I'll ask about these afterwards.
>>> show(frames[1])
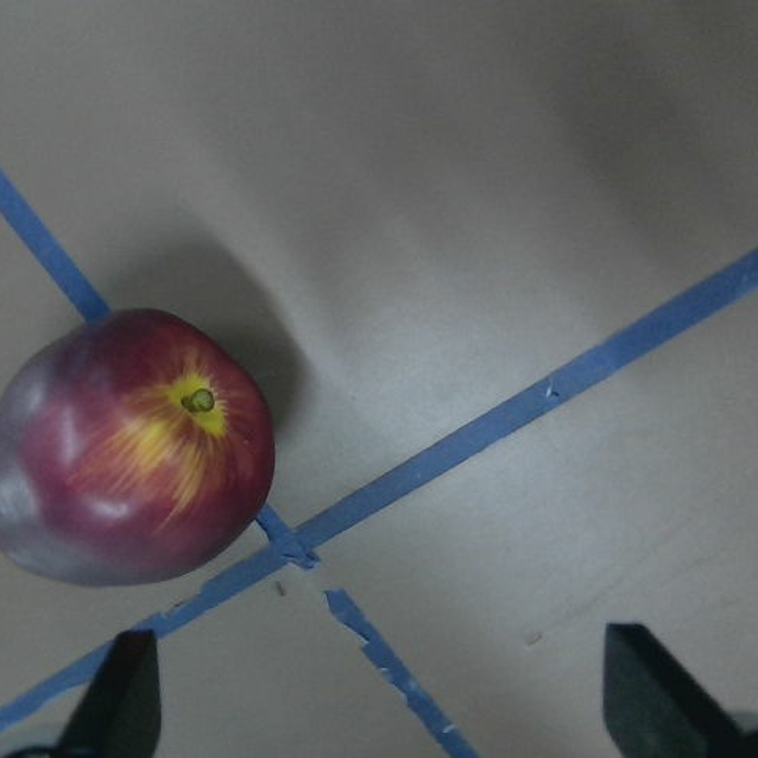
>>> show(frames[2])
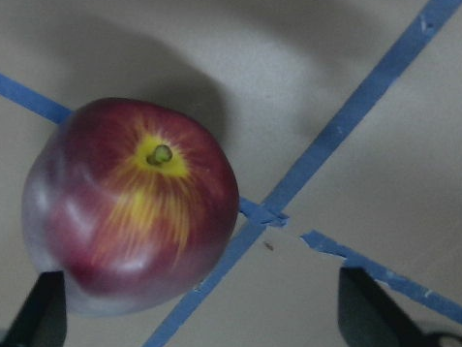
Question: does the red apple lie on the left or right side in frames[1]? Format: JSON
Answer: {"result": "left"}

